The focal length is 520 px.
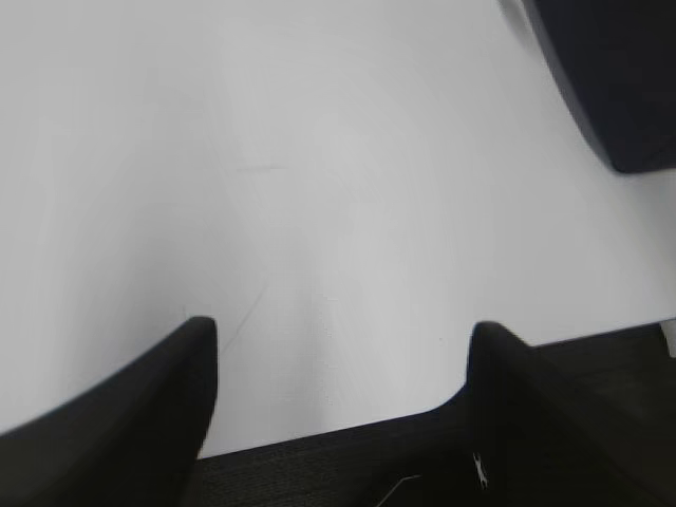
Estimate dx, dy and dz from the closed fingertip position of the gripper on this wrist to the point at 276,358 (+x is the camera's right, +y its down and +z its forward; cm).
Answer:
(-4.2, 4.6, 21.1)

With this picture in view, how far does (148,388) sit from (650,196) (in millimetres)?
397

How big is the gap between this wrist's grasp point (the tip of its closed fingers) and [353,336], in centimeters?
22.1

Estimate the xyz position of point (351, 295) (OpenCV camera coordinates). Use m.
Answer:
(0.009, 0.039, 0.348)

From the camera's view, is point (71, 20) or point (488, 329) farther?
point (71, 20)

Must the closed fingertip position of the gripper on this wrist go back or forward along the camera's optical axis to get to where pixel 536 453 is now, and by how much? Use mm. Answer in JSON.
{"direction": "back", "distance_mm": 35}

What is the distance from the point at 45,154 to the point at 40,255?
0.255 feet

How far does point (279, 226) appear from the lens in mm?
365

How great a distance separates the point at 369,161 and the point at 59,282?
0.227m

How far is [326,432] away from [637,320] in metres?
0.219

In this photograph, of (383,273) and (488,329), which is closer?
(488,329)

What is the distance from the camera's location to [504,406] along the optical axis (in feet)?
0.322

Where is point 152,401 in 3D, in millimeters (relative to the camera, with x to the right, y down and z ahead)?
(-29, 26, 82)

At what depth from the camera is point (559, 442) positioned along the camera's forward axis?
7.7 cm

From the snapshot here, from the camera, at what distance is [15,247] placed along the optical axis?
0.352m

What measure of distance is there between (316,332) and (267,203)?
3.90 inches

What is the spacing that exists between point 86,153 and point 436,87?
269mm

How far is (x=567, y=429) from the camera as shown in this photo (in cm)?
7.5

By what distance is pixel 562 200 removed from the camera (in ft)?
1.246

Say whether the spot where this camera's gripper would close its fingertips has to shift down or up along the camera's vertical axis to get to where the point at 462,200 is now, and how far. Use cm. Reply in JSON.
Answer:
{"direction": "up", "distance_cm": 5.8}

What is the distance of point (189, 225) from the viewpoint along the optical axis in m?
0.362

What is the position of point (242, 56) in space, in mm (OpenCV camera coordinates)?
(-76, -144, 416)

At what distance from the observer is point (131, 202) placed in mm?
367

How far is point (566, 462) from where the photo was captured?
0.245ft
